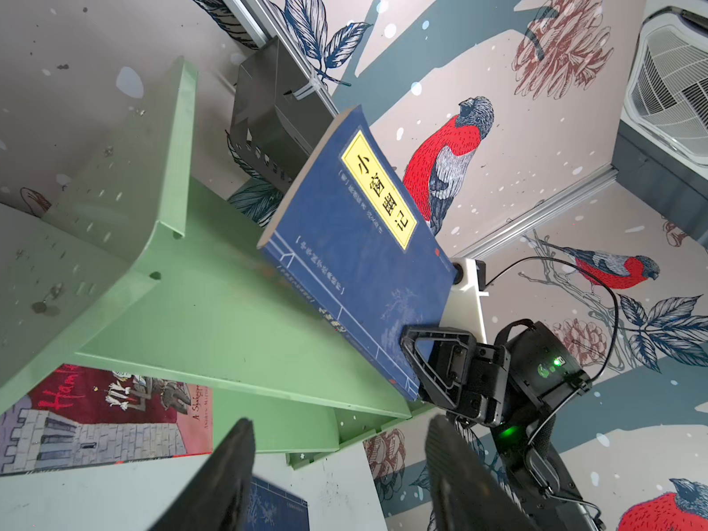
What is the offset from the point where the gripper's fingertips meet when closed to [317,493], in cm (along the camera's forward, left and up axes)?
(52.6, 7.3, -39.1)

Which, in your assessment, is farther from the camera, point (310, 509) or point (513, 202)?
point (513, 202)

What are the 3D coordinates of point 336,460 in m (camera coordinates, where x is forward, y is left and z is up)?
(0.734, 0.044, -0.443)

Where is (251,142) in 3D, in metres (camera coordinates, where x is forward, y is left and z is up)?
(0.310, 0.110, 0.123)

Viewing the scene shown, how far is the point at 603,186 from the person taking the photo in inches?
33.42

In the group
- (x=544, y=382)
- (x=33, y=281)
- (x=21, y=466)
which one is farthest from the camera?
(x=544, y=382)

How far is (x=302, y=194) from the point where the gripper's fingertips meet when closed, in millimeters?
122

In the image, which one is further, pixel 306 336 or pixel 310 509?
pixel 310 509

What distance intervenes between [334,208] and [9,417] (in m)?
0.274

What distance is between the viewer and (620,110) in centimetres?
70.7

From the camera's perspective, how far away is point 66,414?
0.233 metres

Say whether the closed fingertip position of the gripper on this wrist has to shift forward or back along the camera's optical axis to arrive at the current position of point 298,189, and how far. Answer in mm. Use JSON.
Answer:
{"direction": "forward", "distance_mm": 78}

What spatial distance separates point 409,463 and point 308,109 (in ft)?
2.873

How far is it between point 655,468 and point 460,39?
0.844 m

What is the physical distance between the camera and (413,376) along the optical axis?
0.255m

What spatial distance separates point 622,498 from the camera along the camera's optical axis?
2.103 ft

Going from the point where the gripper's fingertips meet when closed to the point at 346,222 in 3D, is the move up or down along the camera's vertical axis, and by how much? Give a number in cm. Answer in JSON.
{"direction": "up", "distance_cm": 7.6}

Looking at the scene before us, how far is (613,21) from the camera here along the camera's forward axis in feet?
1.756

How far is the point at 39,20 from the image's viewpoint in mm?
282

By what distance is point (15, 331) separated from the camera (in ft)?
0.520

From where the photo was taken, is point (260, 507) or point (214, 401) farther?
point (260, 507)

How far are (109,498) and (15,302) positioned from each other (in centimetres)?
28.0

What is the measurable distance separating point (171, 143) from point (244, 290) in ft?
0.523

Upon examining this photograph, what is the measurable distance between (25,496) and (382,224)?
42.4 centimetres

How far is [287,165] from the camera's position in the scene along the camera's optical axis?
319mm

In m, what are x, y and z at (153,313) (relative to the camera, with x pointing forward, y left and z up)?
(0.190, 0.132, -0.029)

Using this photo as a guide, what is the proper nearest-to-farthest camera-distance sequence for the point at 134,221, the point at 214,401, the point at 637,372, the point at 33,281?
the point at 134,221 → the point at 33,281 → the point at 214,401 → the point at 637,372
